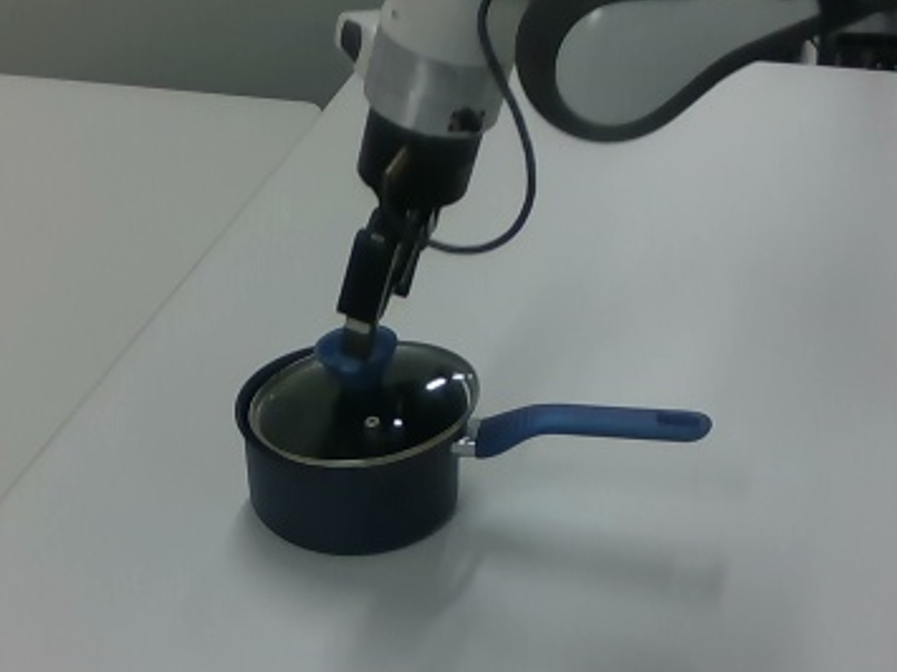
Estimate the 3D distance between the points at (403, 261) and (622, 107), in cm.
22.2
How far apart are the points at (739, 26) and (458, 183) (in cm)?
22.6
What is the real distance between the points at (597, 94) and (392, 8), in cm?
16.3
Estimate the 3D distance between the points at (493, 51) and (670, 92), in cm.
13.4
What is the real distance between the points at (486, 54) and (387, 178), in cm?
10.3
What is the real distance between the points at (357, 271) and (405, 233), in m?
0.04
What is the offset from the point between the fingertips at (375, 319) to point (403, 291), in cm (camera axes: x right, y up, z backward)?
2.2, 2.3, -3.1
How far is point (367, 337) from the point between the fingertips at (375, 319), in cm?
5.3
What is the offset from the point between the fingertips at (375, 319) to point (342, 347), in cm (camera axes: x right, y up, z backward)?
-2.4, -2.3, 4.6
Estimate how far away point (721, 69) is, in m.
0.81
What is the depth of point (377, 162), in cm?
96.9
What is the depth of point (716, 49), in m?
0.80
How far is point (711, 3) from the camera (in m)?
0.79
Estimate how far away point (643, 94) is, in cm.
80.9
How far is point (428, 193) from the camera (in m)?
0.97
